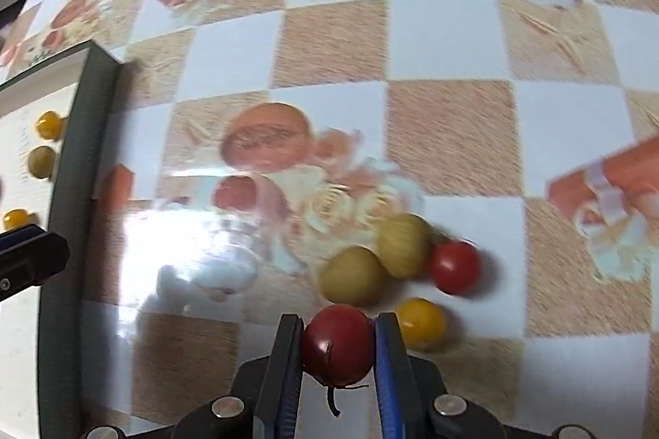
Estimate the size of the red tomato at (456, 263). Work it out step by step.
True size ≈ 2.2 cm
Opposite edges: (449, 294), (462, 241)
Size in the image = √((462 − 449)² + (294 − 241)²) = 55 px
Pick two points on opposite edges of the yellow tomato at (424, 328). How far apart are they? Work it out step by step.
True size ≈ 2.2 cm
Opposite edges: (416, 297), (430, 349)
Size in the image = √((430 − 416)² + (349 − 297)²) = 54 px
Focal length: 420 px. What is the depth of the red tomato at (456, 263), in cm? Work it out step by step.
Distance from the camera = focal length × true size ÷ size in the image = 420 × 2.2 ÷ 55 = 16.8 cm
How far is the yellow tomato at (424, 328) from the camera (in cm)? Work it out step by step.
Distance from the camera = focal length × true size ÷ size in the image = 420 × 2.2 ÷ 54 = 17.1 cm
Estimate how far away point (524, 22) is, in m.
0.20
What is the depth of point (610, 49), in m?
0.18
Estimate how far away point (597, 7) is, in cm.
19.0
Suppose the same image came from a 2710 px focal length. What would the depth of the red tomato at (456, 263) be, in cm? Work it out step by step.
Distance from the camera = focal length × true size ÷ size in the image = 2710 × 2.2 ÷ 55 = 108.4 cm
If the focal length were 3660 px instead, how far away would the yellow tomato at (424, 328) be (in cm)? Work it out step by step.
Distance from the camera = focal length × true size ÷ size in the image = 3660 × 2.2 ÷ 54 = 149.1 cm
